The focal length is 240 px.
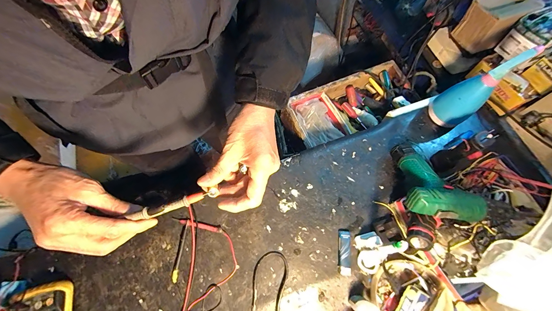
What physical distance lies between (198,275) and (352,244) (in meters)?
0.319

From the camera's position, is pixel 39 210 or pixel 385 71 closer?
pixel 39 210

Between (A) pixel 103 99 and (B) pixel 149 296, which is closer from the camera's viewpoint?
(A) pixel 103 99

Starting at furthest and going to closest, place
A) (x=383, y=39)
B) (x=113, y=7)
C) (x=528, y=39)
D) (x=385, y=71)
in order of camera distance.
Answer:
(x=383, y=39)
(x=385, y=71)
(x=528, y=39)
(x=113, y=7)

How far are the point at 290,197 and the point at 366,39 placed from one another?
1.030 meters

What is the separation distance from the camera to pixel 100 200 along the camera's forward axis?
295 millimetres

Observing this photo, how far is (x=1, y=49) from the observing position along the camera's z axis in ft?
0.637

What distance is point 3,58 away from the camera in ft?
0.665

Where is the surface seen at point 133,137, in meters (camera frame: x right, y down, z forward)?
(-0.260, -0.034, 0.448)

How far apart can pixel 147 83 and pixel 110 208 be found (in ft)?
0.591

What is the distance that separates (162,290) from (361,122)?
0.643 meters

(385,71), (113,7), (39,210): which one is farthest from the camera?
(385,71)

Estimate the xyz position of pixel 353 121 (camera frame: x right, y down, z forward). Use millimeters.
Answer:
(231, -103, 735)

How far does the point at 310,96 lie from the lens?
2.412 ft

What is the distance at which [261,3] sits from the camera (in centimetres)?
31.7

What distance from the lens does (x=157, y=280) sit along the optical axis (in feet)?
1.592

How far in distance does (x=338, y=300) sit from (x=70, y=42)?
54.3 centimetres

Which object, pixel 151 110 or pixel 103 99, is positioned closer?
pixel 103 99

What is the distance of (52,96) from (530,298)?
57.4 cm

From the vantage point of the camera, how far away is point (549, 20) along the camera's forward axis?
1.817 feet

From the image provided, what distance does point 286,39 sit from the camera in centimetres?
32.0

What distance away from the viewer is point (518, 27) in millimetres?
547

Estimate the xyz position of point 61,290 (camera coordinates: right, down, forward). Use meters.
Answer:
(-0.395, 0.249, 0.451)
